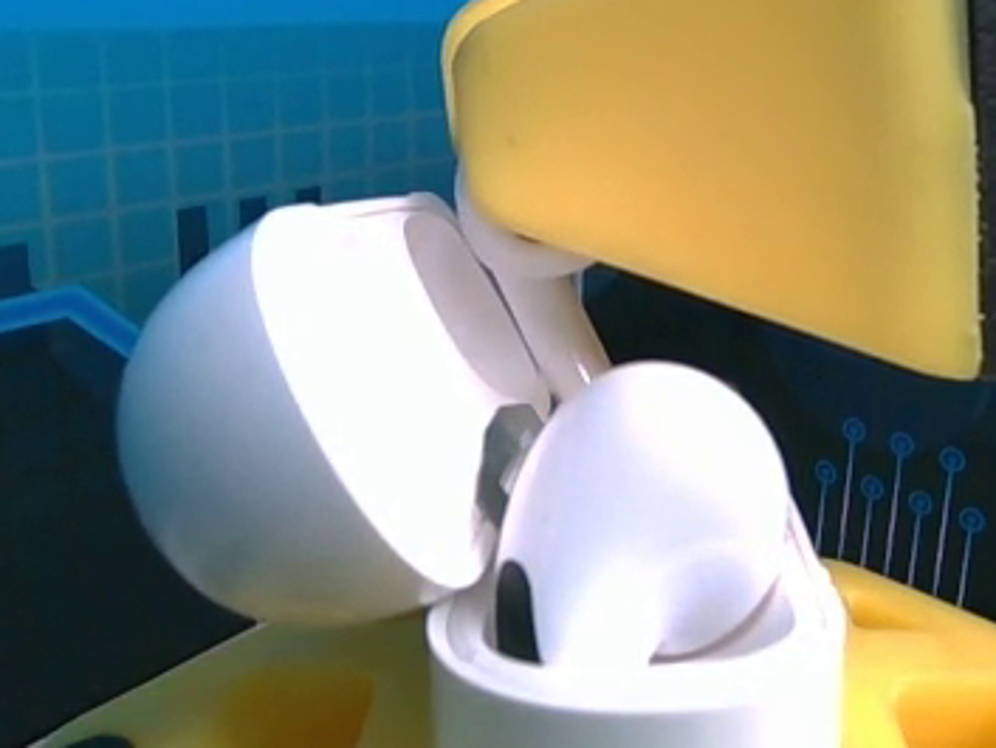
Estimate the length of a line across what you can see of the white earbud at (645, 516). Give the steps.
Real size ≈ 1.5 cm
Opposite edges: (503, 516), (788, 516)
Size in pixels = 788 - 503 = 285 px
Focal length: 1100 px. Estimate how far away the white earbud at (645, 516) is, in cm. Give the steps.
Depth = focal length × real size / size in pixels = 1100 × 1.5 / 285 = 5.8 cm
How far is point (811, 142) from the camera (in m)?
0.07
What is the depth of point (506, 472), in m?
0.06
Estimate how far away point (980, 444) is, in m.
0.74
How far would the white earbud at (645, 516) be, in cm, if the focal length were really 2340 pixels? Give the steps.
Depth = focal length × real size / size in pixels = 2340 × 1.5 / 285 = 12.3 cm
